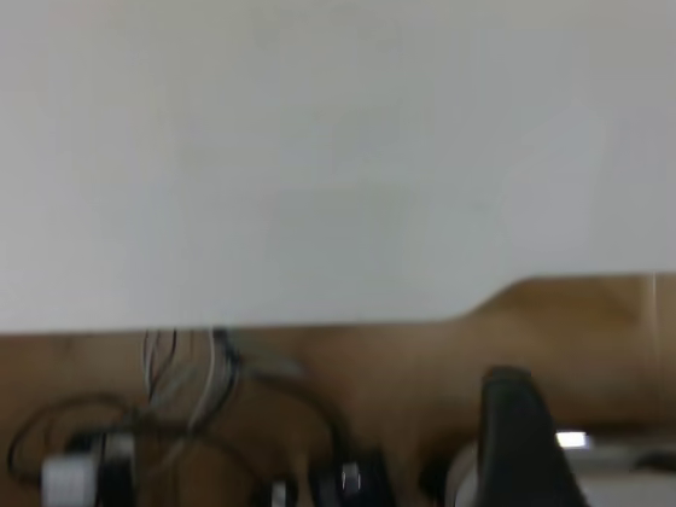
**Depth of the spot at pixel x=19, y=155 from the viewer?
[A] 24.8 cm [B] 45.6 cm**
[B]

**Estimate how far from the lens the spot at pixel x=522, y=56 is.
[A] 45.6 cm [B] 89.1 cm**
[A]

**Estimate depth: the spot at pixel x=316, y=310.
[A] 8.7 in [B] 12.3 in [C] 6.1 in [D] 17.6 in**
[D]

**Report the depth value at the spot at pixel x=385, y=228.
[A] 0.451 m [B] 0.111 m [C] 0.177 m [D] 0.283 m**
[A]

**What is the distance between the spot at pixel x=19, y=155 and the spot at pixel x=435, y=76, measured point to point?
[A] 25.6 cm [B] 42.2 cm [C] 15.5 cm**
[A]

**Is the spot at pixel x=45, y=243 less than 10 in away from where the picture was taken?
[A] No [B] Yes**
[A]

